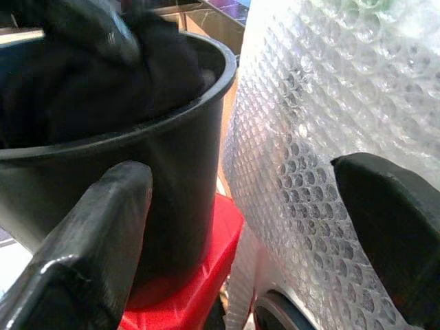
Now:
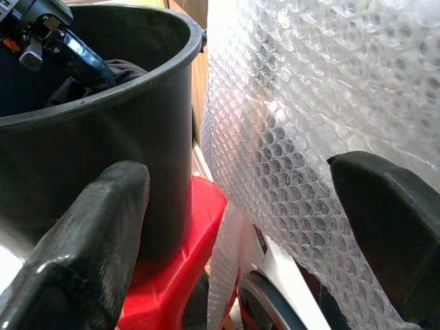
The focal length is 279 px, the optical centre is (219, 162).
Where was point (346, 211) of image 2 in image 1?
on the gripper
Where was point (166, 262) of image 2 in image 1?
[187, 278]
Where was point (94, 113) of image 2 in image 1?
[139, 141]
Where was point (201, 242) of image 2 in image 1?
[221, 259]
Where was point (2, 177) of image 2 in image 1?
[51, 198]
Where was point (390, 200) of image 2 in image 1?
on the gripper
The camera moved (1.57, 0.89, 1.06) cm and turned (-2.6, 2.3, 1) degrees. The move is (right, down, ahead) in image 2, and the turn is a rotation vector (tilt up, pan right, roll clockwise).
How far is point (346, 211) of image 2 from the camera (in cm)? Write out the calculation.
Match in image 1: it moves with the camera, so can't triangulate
Depth ≈ 9.5 cm
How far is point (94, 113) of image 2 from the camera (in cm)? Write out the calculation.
Match in image 1: (139, 141)
Lens distortion: small
Corrected for the turn = (139, 141) rotated by (2.6, -2.3, -1) degrees = (126, 129)
Shift in x = 126 - 94 = 32 px
Pixels from centre = 126 - 219 = -93 px
Depth = (focal length · move right - pixels from centre · move ahead) / shift = (279 · 1.57 - (-93) · 1.06) / 32 = (438.03 - (-98.58)) / 32 = 536.61 / 32 = 16.8 cm
